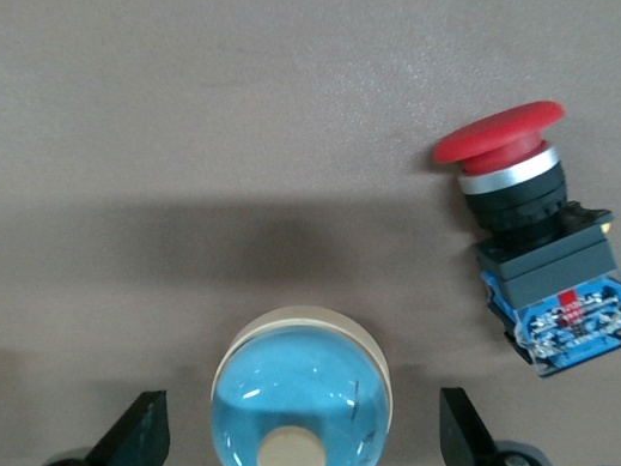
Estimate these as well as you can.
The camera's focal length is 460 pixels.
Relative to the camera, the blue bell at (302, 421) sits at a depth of thirteen centimetres.
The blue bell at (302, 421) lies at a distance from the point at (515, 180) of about nine centimetres.
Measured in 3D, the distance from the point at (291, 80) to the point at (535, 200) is nine centimetres.
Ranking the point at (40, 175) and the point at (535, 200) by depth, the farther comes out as the point at (40, 175).
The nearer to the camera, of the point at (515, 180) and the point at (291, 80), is the point at (515, 180).
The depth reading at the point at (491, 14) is fifteen centimetres.
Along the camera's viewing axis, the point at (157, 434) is fourteen centimetres out.
